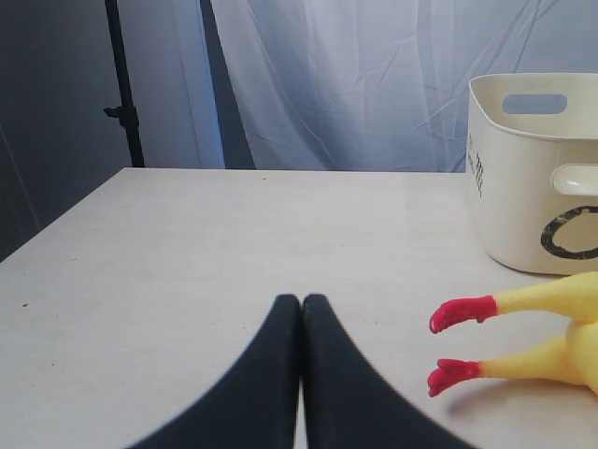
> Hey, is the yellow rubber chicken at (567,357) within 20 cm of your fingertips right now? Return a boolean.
False
